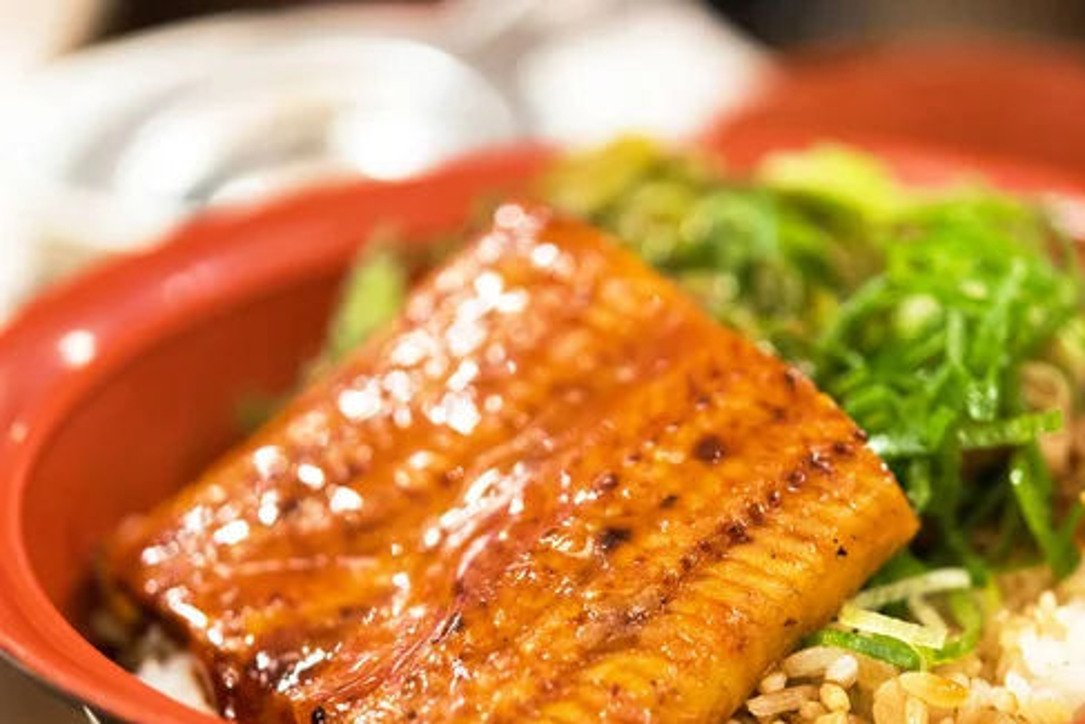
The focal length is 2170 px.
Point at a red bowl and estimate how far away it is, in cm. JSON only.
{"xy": [1003, 103], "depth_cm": 44.5}
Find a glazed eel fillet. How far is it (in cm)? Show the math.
Pixel: (520, 526)
Opposite edges: (119, 593), (867, 453)
Size in pixels = √((867 − 119)² + (593 − 453)²) = 761 px
Real size ≈ 8.7 cm
Depth = focal length × real size ÷ size in pixels = 2170 × 8.7 ÷ 761 = 24.8 cm
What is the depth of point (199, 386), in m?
0.30
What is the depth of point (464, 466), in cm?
25.9
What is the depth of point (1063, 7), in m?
0.56
